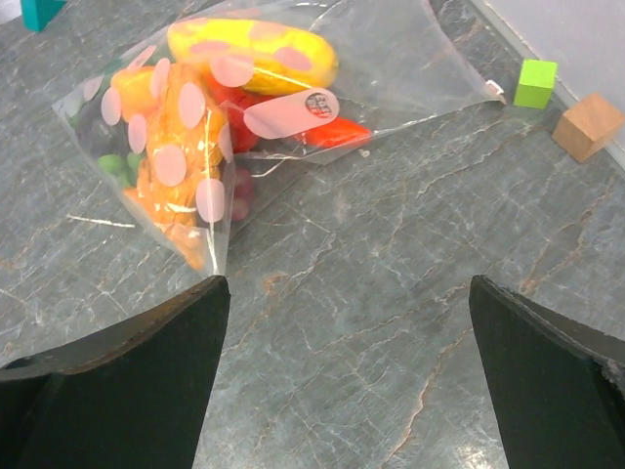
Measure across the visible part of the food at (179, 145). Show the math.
Actual size ≈ 11.4 cm
Edge pixels: (173, 241), (186, 63)
Apparent size = sqrt((186 - 173)^2 + (241 - 63)^2) = 178 px
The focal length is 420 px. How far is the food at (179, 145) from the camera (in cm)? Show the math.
Distance = focal length * actual size / apparent size = 420 * 11.4 / 178 = 26.9 cm
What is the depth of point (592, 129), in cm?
28.3
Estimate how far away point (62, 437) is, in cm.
6.5
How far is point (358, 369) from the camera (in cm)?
28.1
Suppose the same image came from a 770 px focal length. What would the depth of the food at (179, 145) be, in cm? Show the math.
Distance = focal length * actual size / apparent size = 770 * 11.4 / 178 = 49.3 cm
